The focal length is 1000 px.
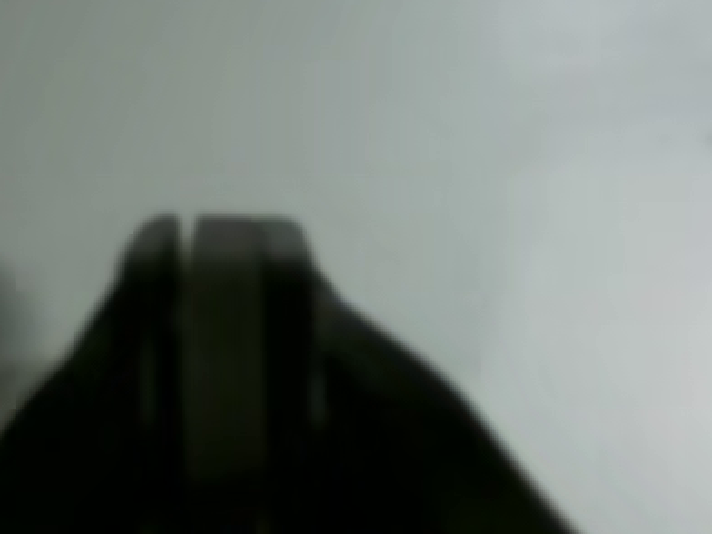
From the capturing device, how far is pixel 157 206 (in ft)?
0.375

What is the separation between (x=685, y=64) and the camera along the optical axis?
13.5 cm

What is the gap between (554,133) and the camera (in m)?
0.129

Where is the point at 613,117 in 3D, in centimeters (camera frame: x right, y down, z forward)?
(3.1, -1.8, 13.1)

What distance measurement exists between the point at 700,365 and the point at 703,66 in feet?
0.126

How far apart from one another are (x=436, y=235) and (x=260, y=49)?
0.030 meters

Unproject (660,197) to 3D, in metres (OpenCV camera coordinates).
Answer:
(0.038, -0.008, 0.132)

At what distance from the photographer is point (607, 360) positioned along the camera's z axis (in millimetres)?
128

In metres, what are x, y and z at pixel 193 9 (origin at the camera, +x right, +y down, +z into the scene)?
(-0.019, -0.029, 0.117)

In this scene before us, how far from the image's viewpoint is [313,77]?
4.74 inches

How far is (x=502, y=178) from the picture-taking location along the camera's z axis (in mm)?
126

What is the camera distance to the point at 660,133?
5.23 inches

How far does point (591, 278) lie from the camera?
0.128 metres

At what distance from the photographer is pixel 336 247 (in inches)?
4.70
